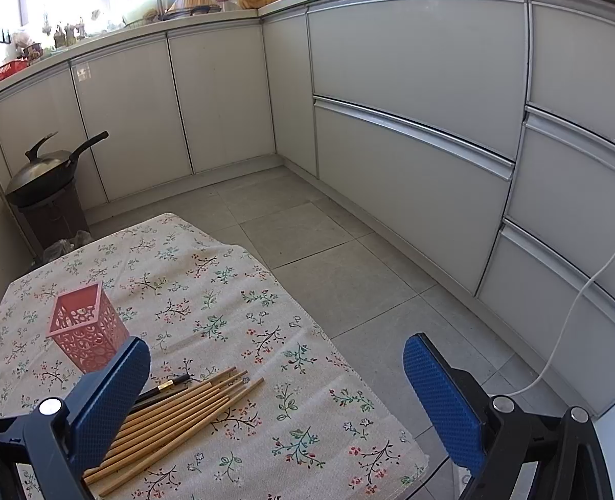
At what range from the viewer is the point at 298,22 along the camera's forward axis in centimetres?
86.1

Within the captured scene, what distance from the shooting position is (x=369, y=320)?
0.735m

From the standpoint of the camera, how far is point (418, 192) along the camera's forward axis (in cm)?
72.5

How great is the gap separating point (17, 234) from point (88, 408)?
1.317 metres

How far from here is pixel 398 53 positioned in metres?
0.591

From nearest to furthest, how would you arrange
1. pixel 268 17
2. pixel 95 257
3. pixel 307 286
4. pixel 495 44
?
pixel 495 44, pixel 95 257, pixel 307 286, pixel 268 17

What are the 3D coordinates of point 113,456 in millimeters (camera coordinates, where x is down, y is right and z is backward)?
(225, -203, -237)

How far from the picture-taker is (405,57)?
581 mm

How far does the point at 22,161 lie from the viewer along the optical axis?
2.750 feet

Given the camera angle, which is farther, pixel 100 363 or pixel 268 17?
pixel 268 17

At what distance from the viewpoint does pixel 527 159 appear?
43.0 centimetres

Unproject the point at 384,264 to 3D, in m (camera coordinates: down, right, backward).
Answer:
(0.040, 0.225, -0.898)

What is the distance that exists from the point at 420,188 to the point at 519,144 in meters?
0.297

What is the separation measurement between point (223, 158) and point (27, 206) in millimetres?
864

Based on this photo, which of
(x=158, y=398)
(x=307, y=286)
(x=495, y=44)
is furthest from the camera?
(x=307, y=286)

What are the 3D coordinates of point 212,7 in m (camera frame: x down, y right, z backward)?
(-1.104, -0.396, -1.069)

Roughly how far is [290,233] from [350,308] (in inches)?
14.84

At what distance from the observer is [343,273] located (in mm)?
878

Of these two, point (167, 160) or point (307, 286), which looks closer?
point (307, 286)

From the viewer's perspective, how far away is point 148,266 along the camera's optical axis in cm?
49.9

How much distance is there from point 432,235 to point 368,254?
9.64 inches

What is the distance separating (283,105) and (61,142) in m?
0.931

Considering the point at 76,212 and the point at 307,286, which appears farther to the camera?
the point at 76,212
